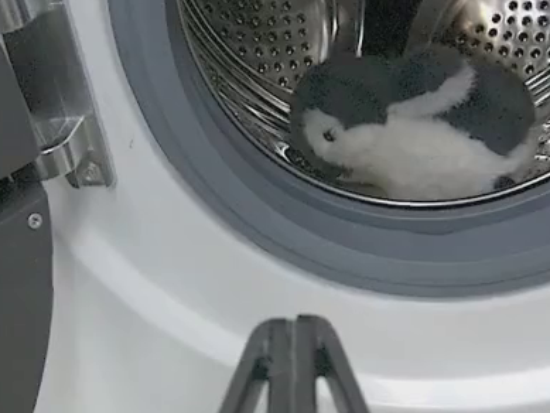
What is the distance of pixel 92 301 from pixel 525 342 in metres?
0.275

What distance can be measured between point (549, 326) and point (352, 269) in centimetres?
13.0

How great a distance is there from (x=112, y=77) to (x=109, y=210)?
82 millimetres

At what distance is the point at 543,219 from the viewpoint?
417mm

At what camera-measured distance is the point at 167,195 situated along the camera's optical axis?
40.5 centimetres

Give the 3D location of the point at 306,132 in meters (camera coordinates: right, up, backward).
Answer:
(0.026, 0.064, -0.617)

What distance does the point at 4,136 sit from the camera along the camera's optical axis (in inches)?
12.76

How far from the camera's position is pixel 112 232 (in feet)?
1.381

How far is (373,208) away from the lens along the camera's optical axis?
48.2cm

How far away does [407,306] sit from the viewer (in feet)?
1.406

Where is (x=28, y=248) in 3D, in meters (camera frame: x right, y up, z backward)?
(-0.123, -0.022, -0.346)

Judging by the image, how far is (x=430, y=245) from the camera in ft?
1.425

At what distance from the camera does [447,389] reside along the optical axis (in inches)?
17.61

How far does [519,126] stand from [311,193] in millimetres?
193

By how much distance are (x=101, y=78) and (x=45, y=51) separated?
0.097ft

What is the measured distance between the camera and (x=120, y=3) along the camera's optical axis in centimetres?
34.8

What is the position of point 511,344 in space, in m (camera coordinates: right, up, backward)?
(0.151, -0.089, -0.433)
